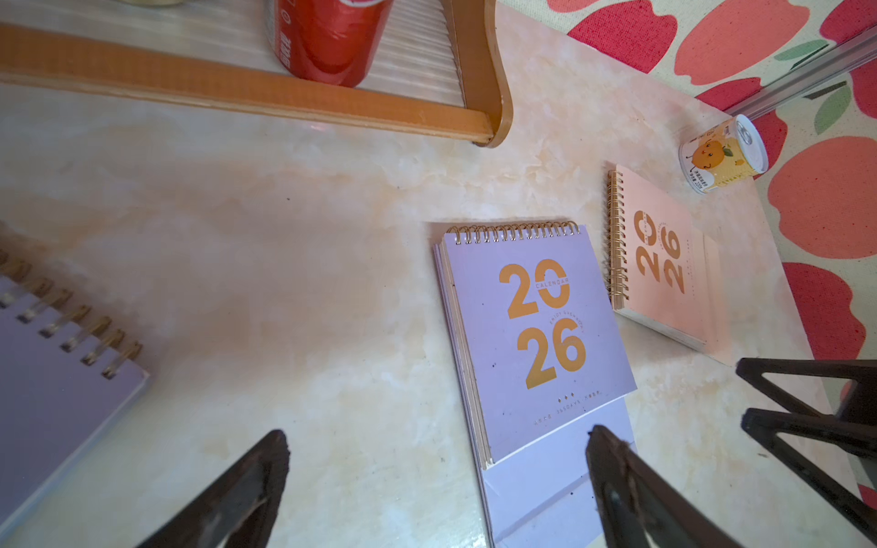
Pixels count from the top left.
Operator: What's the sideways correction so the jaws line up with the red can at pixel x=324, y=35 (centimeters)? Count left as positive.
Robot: +5.6
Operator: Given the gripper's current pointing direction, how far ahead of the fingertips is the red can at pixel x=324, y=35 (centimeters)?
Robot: 12.8
